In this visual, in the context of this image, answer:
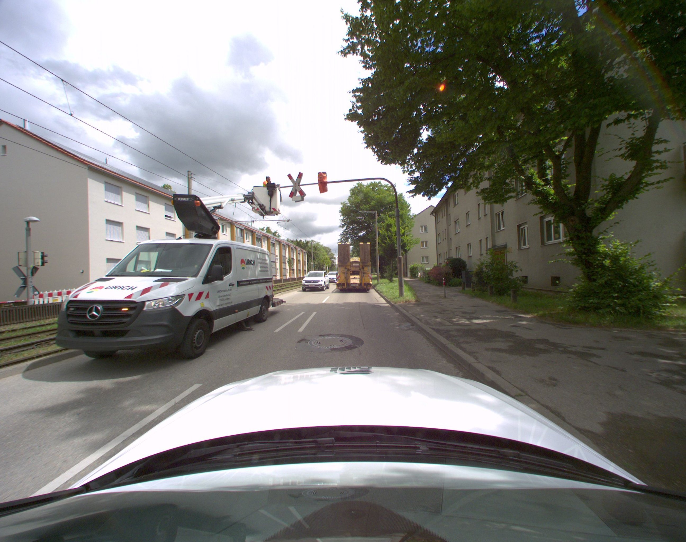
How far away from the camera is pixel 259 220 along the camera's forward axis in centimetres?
2105

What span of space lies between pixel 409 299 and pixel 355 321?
432 centimetres

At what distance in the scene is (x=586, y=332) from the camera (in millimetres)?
5023

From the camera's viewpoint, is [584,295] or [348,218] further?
[348,218]

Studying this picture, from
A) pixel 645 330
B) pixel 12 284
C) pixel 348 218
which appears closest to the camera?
pixel 645 330

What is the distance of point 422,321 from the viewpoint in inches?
275

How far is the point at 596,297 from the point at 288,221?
18.9 meters

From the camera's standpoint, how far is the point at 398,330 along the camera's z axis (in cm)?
653

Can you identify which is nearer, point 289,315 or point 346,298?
point 289,315

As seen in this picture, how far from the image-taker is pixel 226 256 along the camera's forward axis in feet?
19.5

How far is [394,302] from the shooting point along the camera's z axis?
1110 centimetres

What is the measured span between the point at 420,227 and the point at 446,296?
111 ft

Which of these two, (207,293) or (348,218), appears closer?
(207,293)

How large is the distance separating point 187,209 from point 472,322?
23.9ft

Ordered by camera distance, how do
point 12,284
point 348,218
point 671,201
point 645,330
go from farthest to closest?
point 348,218 > point 12,284 > point 671,201 > point 645,330

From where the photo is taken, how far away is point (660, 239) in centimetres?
802

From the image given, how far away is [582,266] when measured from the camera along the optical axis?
21.8 feet

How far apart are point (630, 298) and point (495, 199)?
17.8 ft

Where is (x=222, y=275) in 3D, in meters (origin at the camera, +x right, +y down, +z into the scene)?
(-2.46, 0.12, 5.06)

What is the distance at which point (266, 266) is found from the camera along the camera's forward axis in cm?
811

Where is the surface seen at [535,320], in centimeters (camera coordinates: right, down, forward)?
(469, 125, 642)

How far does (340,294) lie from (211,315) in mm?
12200

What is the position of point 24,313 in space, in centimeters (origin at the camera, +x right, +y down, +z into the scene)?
(-1136, 153, 902)
